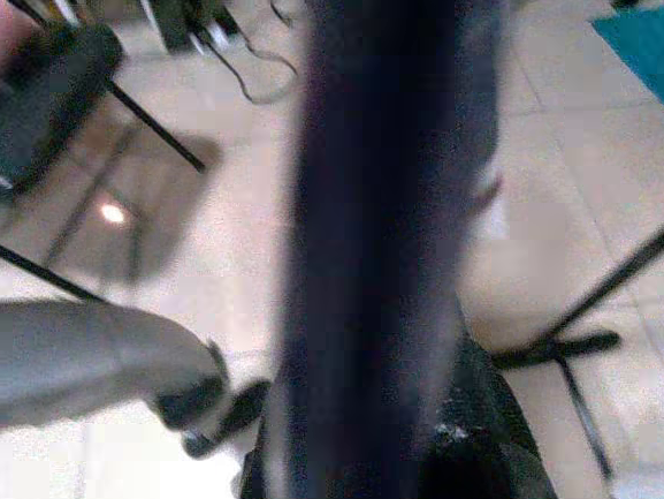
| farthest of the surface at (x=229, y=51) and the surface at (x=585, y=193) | The surface at (x=229, y=51). |
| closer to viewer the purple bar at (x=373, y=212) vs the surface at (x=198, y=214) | The purple bar at (x=373, y=212). |
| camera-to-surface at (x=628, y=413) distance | 80.1cm. |
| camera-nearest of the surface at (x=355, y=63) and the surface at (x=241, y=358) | The surface at (x=355, y=63). |
